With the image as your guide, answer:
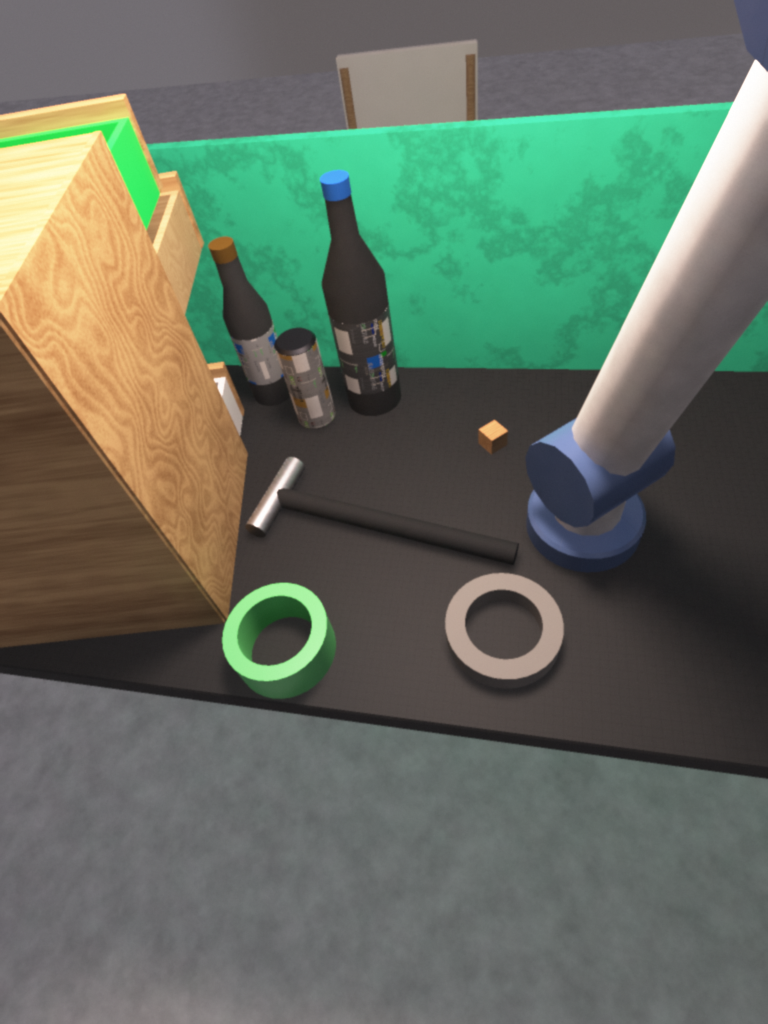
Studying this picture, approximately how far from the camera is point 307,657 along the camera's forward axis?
0.567 metres

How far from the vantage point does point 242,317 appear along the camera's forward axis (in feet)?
2.459

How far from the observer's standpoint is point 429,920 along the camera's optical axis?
1.172m

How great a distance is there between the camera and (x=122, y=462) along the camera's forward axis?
0.466 m

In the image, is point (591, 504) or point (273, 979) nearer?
point (591, 504)

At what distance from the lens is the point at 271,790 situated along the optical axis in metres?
1.356

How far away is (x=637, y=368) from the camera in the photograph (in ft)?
1.395

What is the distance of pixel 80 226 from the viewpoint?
1.462 ft

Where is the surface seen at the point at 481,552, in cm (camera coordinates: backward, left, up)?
(-64.8, -10.6, -4.4)

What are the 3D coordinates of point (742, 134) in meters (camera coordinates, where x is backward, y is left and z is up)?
(-0.289, -0.175, 0.184)

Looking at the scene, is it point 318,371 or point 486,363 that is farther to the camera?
point 486,363

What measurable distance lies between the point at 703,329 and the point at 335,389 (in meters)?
0.569

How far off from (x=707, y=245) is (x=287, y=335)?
1.670ft

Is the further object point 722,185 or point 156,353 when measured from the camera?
point 156,353

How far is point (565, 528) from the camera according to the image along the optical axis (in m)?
0.632

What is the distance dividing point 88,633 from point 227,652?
191 millimetres

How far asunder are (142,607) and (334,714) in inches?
9.00
